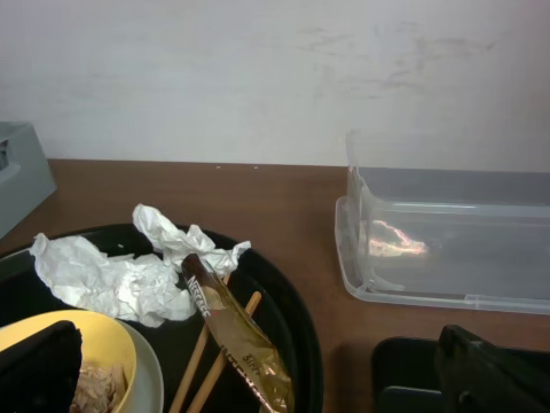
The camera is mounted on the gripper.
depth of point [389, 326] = 323 millimeters
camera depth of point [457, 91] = 549 millimeters
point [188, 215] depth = 486 millimeters
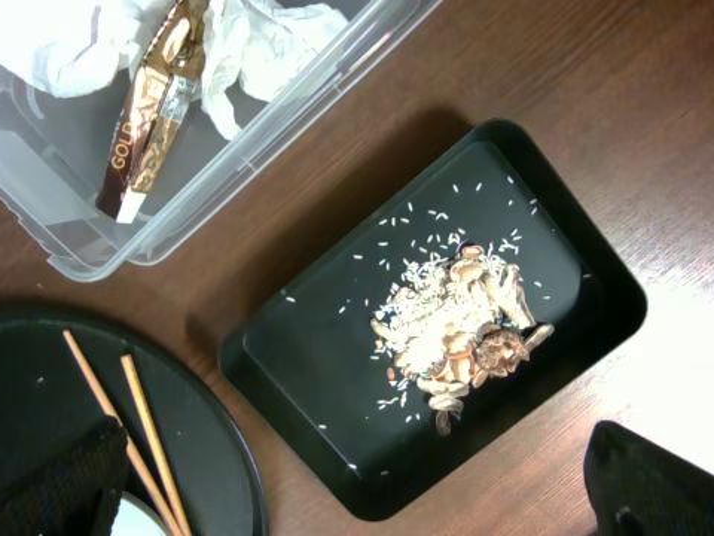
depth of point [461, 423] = 388 millimeters
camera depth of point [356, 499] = 382 millimeters
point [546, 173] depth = 339 millimeters
